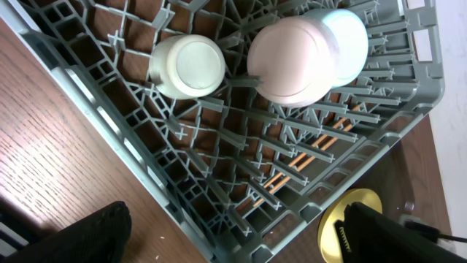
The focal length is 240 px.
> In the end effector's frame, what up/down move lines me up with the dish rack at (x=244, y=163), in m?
Move the gripper 0.130 m down.
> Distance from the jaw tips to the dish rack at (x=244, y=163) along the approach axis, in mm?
Looks like 234 mm.
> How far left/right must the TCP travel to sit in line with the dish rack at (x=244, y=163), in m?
0.014 m right or so.
